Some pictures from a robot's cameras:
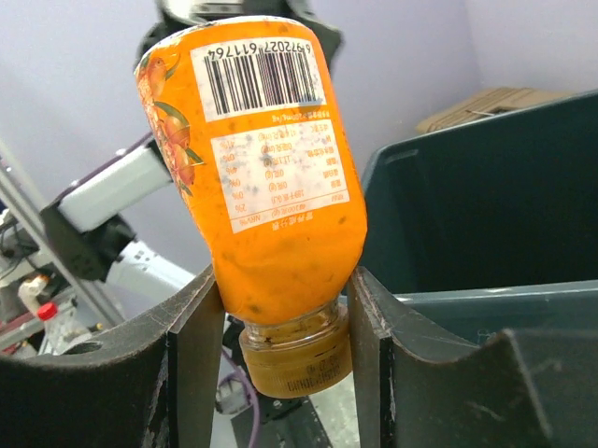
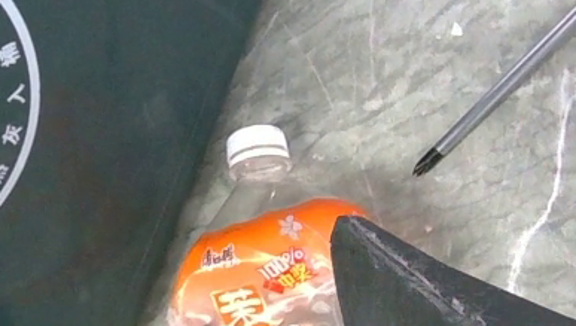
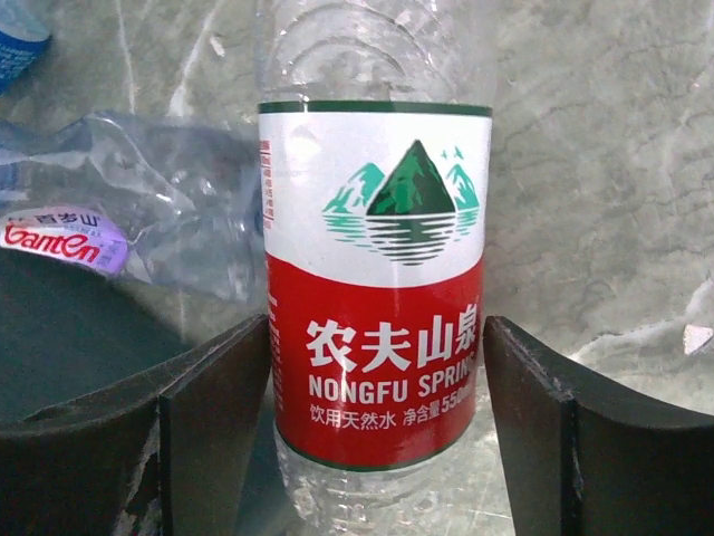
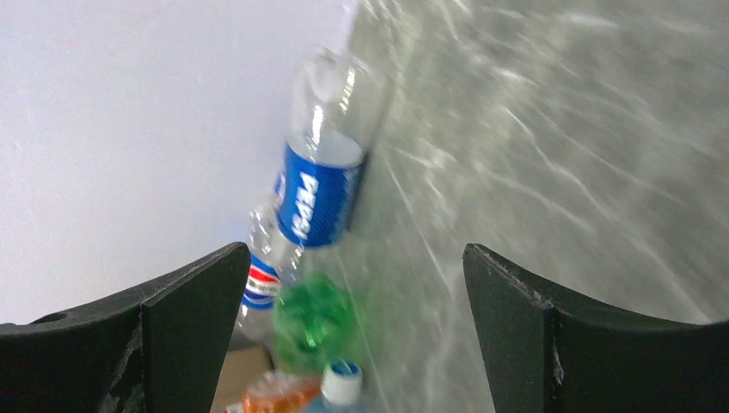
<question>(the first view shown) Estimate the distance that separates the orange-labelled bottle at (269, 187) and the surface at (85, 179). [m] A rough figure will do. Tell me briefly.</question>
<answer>roughly 0.52 meters</answer>
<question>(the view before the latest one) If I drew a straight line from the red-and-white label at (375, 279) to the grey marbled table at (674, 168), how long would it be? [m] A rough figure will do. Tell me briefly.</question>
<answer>Roughly 0.09 meters.</answer>
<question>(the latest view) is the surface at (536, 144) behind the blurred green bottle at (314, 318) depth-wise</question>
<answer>No.</answer>
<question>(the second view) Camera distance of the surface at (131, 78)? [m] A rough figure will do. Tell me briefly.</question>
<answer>The camera is 0.29 meters from the surface at (131, 78).</answer>
